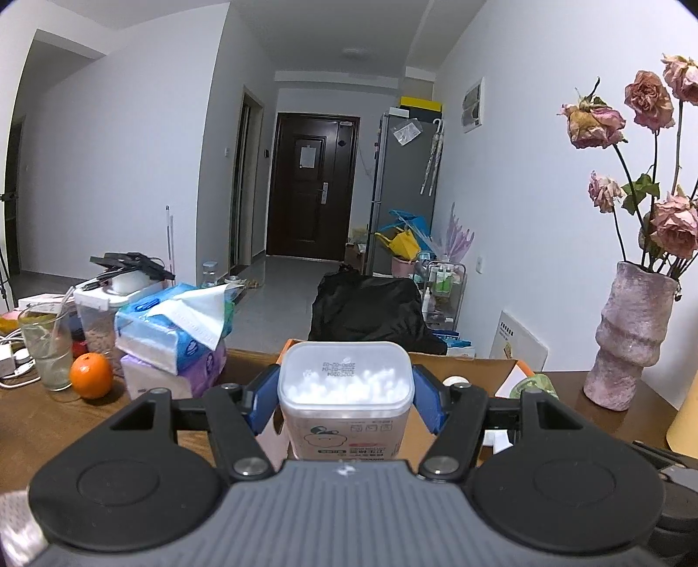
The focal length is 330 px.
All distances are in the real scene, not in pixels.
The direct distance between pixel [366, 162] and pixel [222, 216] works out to 7ft.
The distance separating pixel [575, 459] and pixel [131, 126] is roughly 10ft.
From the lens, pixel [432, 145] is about 9ft away.
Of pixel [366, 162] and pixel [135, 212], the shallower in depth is pixel [135, 212].
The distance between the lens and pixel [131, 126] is 7ft.
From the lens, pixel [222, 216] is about 10ft away.
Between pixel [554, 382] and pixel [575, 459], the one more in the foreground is pixel [575, 459].
